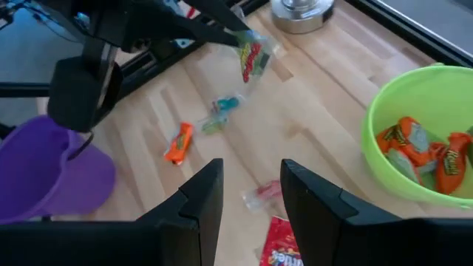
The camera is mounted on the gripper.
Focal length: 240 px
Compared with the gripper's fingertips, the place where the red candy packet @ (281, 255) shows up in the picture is lower.
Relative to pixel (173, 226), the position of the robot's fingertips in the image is higher.
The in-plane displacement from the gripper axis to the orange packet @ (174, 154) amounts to 119 mm left and 132 mm down.
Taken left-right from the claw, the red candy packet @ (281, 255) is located 52 mm right.
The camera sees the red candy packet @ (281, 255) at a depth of 325 mm.
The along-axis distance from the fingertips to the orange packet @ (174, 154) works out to 289 mm.
